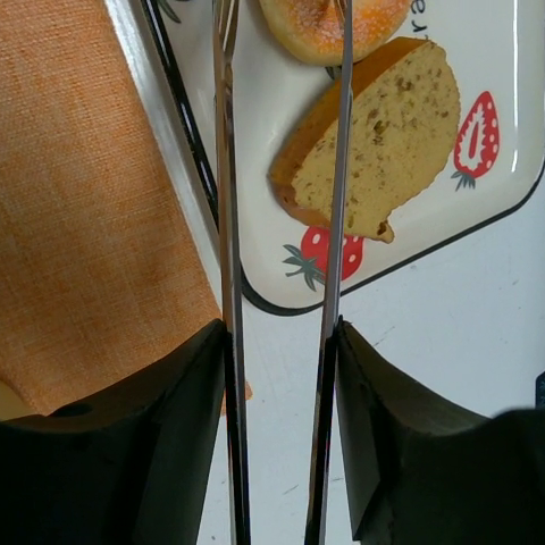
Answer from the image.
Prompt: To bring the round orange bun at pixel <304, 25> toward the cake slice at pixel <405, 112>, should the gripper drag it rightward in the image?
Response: Yes.

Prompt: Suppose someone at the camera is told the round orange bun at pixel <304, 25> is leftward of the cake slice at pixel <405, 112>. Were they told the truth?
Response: Yes.

